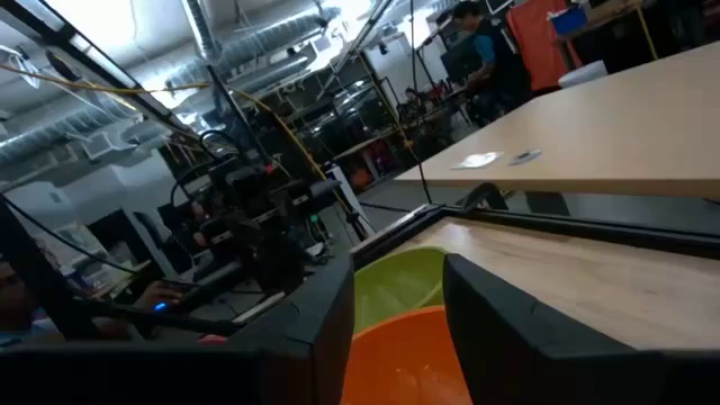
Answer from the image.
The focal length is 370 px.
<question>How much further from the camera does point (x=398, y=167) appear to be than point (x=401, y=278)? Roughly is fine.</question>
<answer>4.8m</answer>
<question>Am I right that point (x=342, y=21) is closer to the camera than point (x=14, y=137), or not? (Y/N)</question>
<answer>N</answer>
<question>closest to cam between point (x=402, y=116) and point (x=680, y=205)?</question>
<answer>point (x=680, y=205)</answer>
